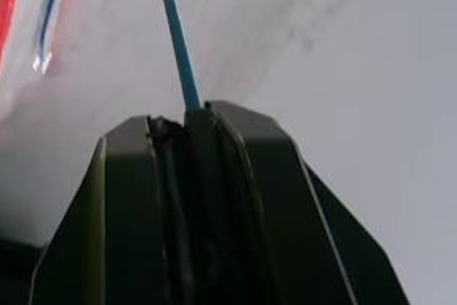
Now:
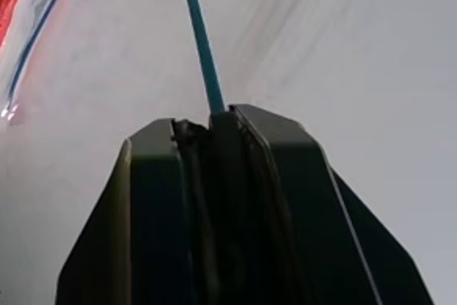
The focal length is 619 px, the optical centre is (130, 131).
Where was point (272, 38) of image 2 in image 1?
out of view
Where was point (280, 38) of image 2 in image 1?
out of view
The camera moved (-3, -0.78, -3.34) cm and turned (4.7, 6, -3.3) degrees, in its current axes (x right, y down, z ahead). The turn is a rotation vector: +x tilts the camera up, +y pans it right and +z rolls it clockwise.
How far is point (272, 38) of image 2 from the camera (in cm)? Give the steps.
In image 1: out of view, so can't triangulate
Depth by eye ≈ 69.0 cm
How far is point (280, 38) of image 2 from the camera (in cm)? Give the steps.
In image 1: out of view, so can't triangulate
Depth by eye ≈ 68.5 cm
